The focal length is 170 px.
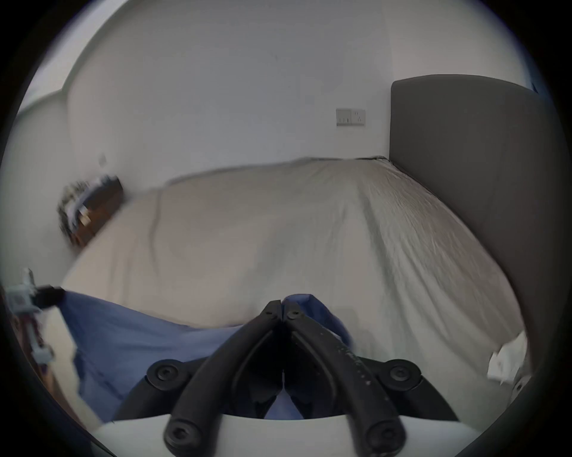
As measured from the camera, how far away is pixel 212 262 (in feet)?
1.34

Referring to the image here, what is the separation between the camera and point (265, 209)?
591 millimetres

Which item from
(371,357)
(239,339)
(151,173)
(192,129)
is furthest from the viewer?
(151,173)

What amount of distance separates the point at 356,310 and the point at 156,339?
16.07 inches

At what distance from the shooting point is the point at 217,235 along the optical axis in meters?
0.50

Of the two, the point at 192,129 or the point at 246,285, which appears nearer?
the point at 246,285

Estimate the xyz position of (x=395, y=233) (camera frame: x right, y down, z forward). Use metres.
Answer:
(0.307, 0.012, 0.413)

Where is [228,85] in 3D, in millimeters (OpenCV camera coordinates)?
(-335, -835, 713)

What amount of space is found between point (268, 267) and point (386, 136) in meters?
1.04

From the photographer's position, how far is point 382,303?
0.27 metres

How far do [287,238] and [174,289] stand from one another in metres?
0.33

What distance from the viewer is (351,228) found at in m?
0.46

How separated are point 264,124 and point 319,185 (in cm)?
53.3

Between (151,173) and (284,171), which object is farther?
(151,173)

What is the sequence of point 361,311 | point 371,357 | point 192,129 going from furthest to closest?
point 192,129, point 361,311, point 371,357

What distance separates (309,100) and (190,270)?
0.98m

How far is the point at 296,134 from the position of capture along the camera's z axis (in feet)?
2.94

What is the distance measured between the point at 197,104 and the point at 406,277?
1.29m

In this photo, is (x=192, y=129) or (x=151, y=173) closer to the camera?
(x=192, y=129)

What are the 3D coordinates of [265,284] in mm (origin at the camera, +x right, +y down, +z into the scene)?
(-44, 117, 344)

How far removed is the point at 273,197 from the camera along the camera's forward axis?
0.65 metres

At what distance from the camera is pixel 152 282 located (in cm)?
36.3

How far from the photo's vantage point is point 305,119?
2.738ft
